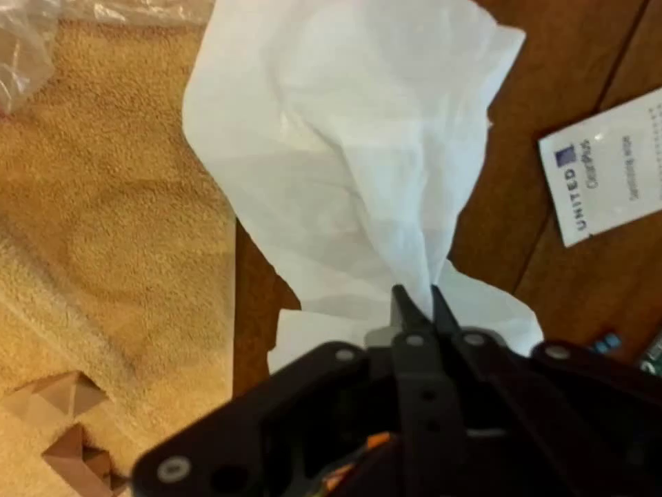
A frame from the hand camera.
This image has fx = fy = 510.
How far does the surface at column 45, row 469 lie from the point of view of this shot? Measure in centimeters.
I'd say 35.4 cm.
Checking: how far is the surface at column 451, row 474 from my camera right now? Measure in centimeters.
The surface at column 451, row 474 sits about 7.5 cm away.
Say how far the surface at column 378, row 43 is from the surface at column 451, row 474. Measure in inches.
4.7 in
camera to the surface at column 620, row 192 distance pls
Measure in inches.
Looks like 10.1 in.
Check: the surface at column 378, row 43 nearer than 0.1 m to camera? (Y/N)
N
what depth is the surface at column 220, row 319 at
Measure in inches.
11.7 in.
